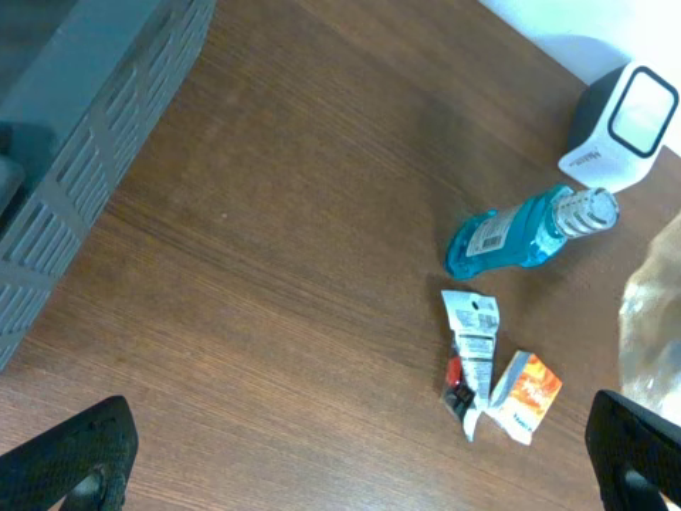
Please report the distance between the lens and the surface at column 70, row 308. In meters, please. Leave out the unit.
0.354
How far from the camera would you say the surface at column 244, row 454 is? In meters, please. Leave out the unit.
0.379
In this picture, how far from the camera is the surface at column 257, row 427? In meters, please. Leave out the unit.
0.385
Of the surface at column 524, row 131 and the surface at column 321, row 236, is the latter farther from the camera? Answer yes or no.
no
